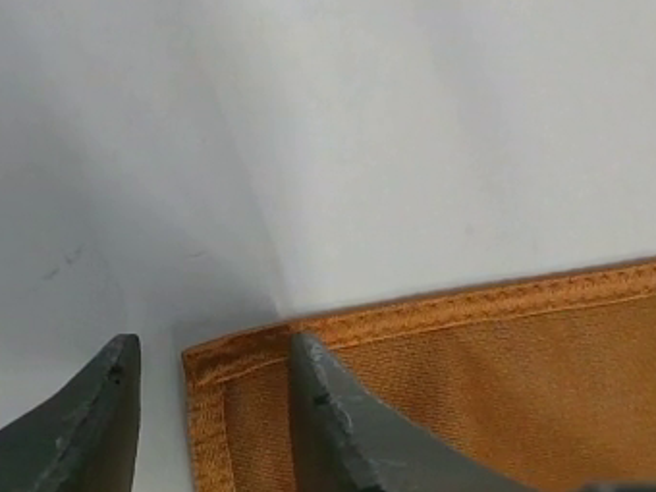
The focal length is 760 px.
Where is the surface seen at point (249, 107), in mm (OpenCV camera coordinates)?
(-16, -27, 148)

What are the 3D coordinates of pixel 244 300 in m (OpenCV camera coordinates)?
(-0.017, 0.011, 0.153)

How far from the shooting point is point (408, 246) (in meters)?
0.160

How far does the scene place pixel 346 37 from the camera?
0.494 ft

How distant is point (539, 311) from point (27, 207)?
0.359 feet

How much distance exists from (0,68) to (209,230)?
50mm

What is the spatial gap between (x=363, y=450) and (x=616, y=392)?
108 mm

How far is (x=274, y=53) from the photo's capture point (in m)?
0.148

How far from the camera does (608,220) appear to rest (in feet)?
0.562

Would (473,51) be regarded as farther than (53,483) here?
Yes

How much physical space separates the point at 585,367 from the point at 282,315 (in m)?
0.070

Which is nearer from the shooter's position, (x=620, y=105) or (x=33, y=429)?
(x=33, y=429)

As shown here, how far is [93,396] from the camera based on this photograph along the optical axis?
0.341 feet

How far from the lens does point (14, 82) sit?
0.135 meters

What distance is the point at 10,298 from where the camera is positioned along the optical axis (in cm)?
14.0

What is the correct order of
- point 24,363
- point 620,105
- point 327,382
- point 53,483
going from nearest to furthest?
point 53,483, point 327,382, point 24,363, point 620,105

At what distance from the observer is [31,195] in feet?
0.455

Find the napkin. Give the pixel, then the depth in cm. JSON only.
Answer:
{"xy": [601, 354], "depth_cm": 17.6}
